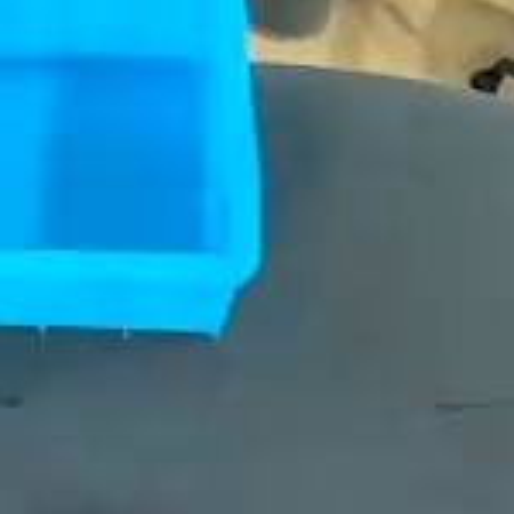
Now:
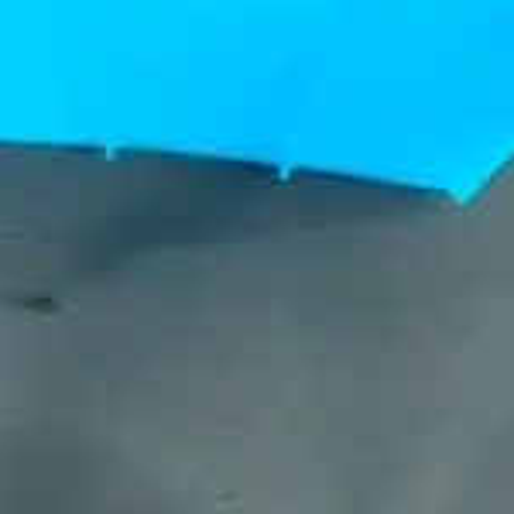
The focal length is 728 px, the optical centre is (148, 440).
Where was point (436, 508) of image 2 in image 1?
[206, 486]
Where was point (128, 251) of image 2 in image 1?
[55, 377]
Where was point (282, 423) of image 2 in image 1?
[128, 451]
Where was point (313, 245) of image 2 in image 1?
[141, 367]
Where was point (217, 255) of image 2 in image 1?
[96, 376]
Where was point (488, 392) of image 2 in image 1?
[231, 429]
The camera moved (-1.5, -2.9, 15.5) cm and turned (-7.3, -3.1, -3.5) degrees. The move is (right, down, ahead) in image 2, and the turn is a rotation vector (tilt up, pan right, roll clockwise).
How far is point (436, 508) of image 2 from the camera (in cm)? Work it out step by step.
In image 1: (206, 486)
Lens distortion: too large to triangulate
Estimated depth ≈ 12.6 cm
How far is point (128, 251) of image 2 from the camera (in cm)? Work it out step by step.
In image 1: (55, 377)
Lens distortion: too large to triangulate
Estimated depth ≈ 13.1 cm
